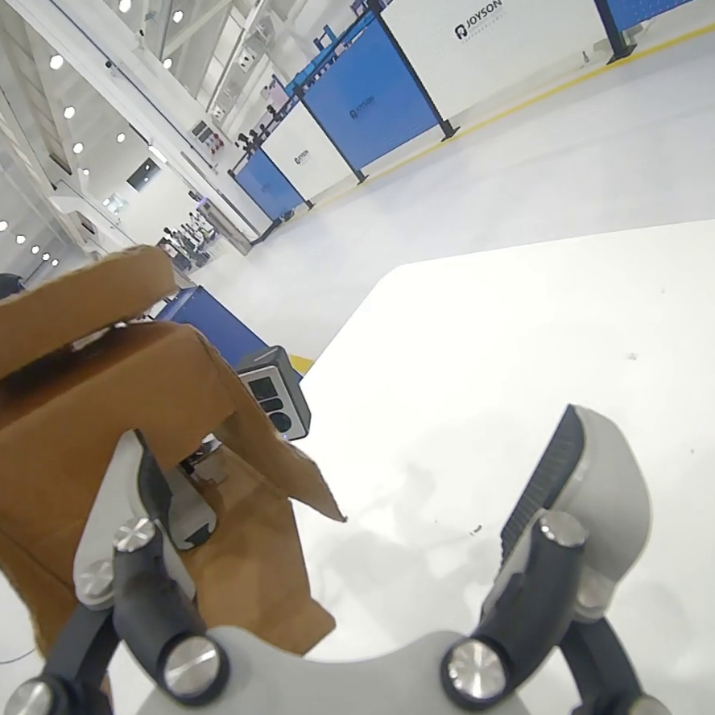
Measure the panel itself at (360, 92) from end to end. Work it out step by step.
Physical size: about 89.1 cm
Edge pixels: (340, 57), (393, 148)
Apparent size = sqrt((393 - 340)^2 + (148 - 57)^2) = 105 px
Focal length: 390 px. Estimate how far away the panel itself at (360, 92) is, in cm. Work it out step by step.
Depth = focal length * physical size / apparent size = 390 * 89.1 / 105 = 330.9 cm
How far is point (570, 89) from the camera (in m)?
2.31
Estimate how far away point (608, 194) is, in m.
1.50
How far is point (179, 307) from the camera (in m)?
1.44
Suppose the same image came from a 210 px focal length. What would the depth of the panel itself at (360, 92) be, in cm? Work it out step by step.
Depth = focal length * physical size / apparent size = 210 * 89.1 / 105 = 178.2 cm
